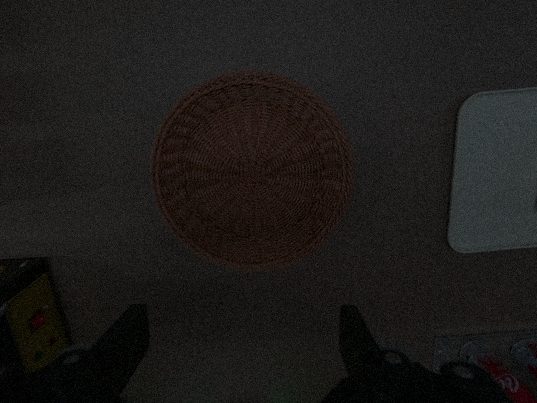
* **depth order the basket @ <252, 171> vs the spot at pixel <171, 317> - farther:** The spot at pixel <171, 317>
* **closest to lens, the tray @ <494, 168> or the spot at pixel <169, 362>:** The tray @ <494, 168>
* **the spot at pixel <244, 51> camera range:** 18.5in
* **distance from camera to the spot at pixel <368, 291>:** 23.3in
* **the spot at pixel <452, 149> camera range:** 20.3in
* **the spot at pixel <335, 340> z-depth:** 24.5in
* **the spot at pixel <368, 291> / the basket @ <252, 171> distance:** 12.0in
